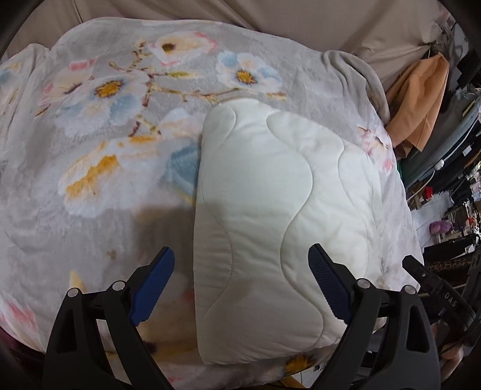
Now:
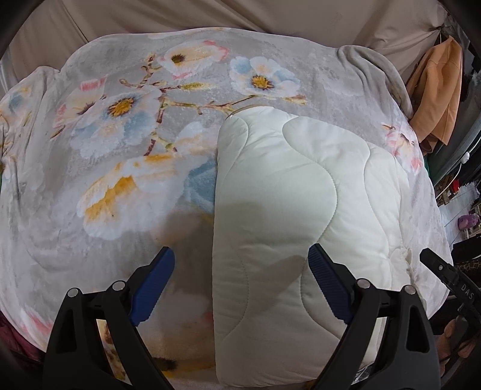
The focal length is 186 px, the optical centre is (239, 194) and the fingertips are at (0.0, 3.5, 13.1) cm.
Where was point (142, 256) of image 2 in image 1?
[122, 235]
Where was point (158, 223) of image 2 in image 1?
[139, 201]
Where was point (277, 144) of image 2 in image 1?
[260, 131]
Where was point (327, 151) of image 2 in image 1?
[305, 142]
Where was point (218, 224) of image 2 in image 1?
[201, 202]
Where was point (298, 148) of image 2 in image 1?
[280, 137]
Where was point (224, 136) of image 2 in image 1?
[211, 121]
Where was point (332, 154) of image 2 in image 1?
[310, 144]
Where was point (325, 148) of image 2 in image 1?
[304, 140]
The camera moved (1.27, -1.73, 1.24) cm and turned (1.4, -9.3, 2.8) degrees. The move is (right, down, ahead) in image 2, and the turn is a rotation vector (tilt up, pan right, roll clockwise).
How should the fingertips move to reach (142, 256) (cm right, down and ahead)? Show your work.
Same point in image 1: (122, 235)
Lens distortion: too large to triangulate
Depth ~ 20.5 cm
Right of the camera ~ -12.6 cm
Down from the camera ~ 8.0 cm
From the fingertips = (right, down, depth) - fingertips = (-12.6, 8.0, 20.5) - (0.0, 3.5, 13.1) = (-12.6, 4.5, 7.4) cm
Would closing now pinch that exact spot? no
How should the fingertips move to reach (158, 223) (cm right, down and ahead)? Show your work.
Same point in image 1: (139, 201)
Lens distortion: too large to triangulate
Depth ~ 22.6 cm
Right of the camera ~ -10.7 cm
Down from the camera ~ 3.8 cm
From the fingertips = (right, down, depth) - fingertips = (-10.7, 3.8, 22.6) - (0.0, 3.5, 13.1) = (-10.7, 0.3, 9.5) cm
Would closing now pinch that exact spot? no
